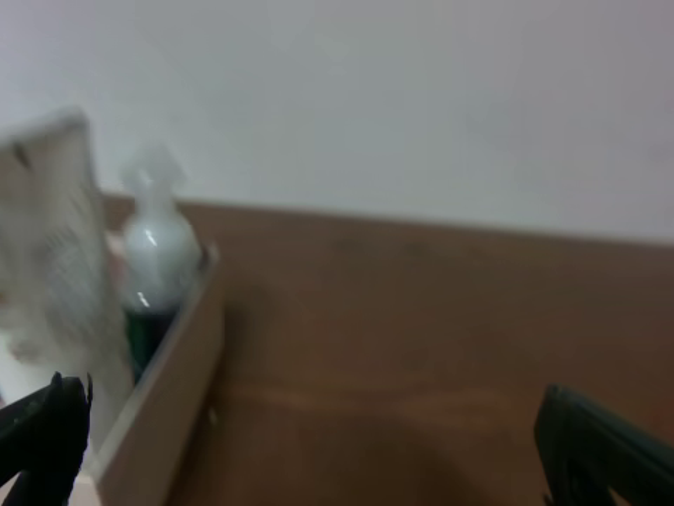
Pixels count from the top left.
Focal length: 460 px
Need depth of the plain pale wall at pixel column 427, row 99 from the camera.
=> 55.0 cm
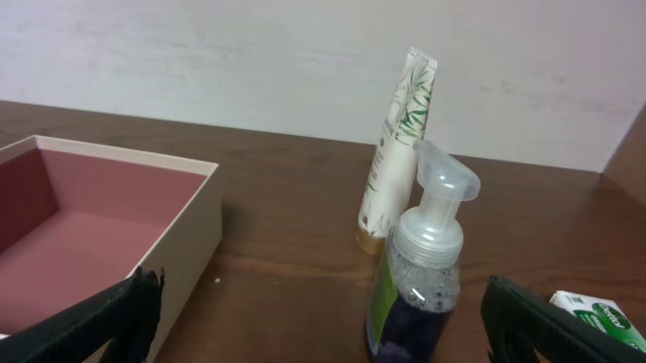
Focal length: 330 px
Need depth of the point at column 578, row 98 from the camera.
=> 55.3 cm
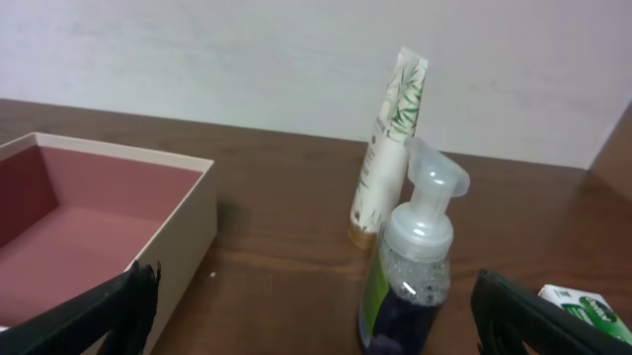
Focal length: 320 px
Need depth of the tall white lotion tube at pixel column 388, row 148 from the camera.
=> 29.4 cm
